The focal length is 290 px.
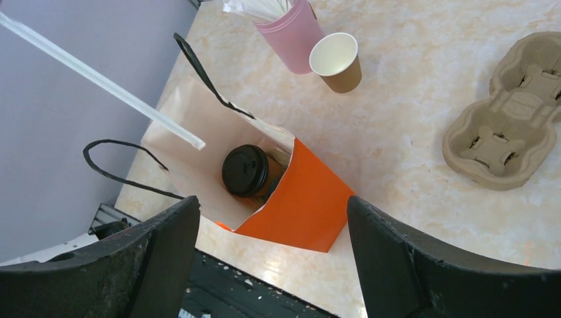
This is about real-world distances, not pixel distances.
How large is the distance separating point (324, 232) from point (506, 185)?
0.241 meters

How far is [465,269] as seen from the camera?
60mm

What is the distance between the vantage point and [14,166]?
2.154 feet

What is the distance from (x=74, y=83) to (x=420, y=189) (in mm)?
839

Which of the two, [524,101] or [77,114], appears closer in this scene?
[524,101]

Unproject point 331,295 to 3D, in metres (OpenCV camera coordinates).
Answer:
(0.082, 0.218, 0.464)

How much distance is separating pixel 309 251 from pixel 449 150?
0.275 metres

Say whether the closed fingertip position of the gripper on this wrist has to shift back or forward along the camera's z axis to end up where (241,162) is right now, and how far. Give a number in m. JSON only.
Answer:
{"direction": "forward", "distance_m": 0.322}

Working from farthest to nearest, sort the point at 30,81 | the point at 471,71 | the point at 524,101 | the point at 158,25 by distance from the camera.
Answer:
the point at 158,25 > the point at 30,81 > the point at 471,71 > the point at 524,101

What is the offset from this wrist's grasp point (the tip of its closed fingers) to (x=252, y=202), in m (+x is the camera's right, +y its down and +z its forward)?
(-0.044, 0.050, 0.340)

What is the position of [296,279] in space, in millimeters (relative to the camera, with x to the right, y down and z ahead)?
(28, 207, 498)

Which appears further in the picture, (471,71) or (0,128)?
(0,128)

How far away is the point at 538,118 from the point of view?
35.0cm

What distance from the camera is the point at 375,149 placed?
507 millimetres

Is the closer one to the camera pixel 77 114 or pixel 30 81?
pixel 30 81

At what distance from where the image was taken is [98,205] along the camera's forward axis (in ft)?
2.725

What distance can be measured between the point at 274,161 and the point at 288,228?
6.86 inches

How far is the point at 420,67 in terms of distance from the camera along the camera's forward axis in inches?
20.33

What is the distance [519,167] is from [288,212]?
286 mm

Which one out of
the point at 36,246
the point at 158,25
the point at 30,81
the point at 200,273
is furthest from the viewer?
the point at 158,25

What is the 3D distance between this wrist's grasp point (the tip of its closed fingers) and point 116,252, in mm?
84

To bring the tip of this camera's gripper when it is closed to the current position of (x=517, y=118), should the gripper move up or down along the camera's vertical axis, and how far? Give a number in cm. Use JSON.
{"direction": "up", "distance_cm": 7.5}

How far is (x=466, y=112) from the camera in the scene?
38.7 cm

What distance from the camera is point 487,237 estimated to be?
0.391m

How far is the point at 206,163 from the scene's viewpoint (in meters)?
0.474

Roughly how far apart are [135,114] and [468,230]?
0.892 metres

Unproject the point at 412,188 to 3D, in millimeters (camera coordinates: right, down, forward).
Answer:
(211, 44, 457)
